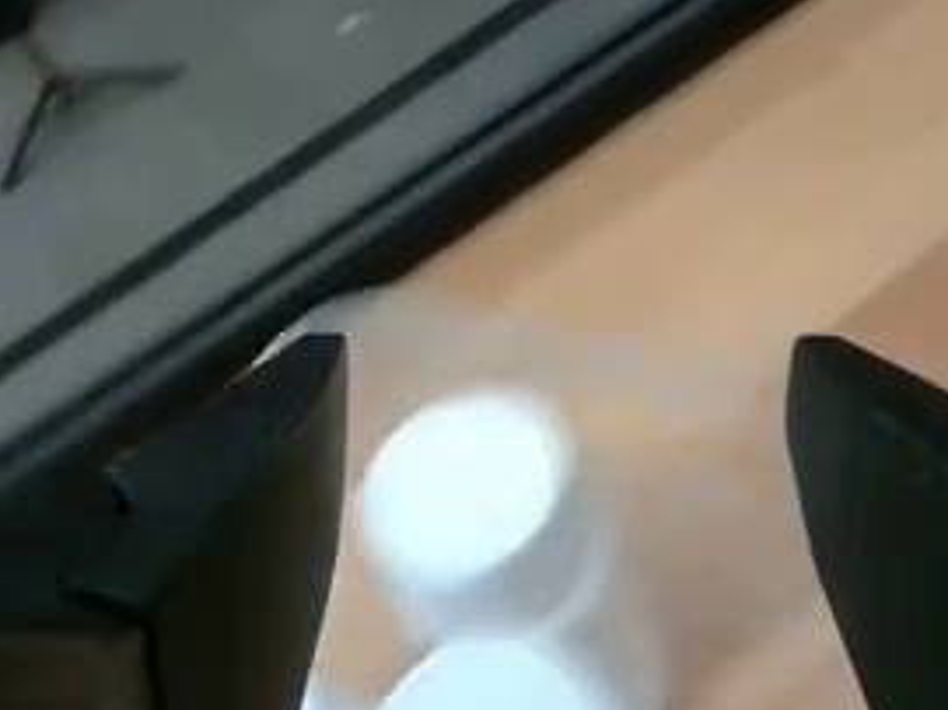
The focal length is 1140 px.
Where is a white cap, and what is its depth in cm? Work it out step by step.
Position in the image: (477, 512)
Endpoints: (365, 548), (580, 485)
Apparent size = sqrt((580 - 365)**2 + (548 - 485)**2) = 224 px
True size ~ 3.7 cm
Depth = focal length * true size / apparent size = 1140 * 3.7 / 224 = 18.8 cm
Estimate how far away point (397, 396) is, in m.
0.299
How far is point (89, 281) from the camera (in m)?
1.838
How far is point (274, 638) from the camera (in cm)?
8.1
